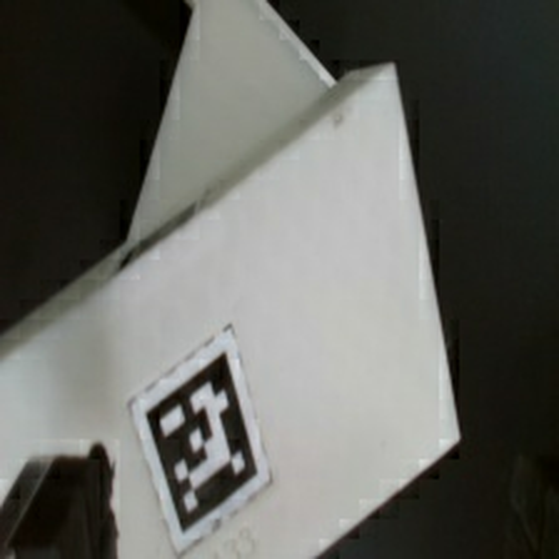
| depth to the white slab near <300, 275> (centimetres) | 9.1 |
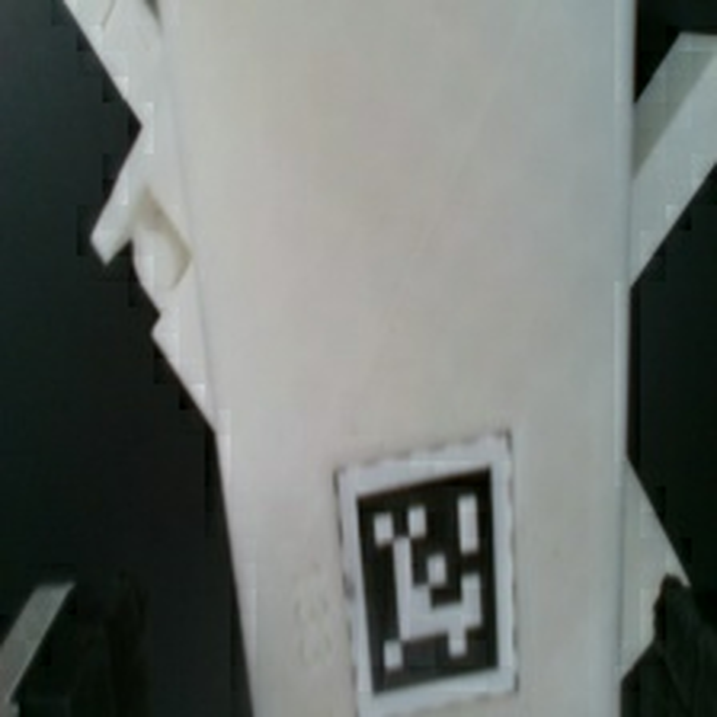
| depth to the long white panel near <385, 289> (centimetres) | 6.8 |
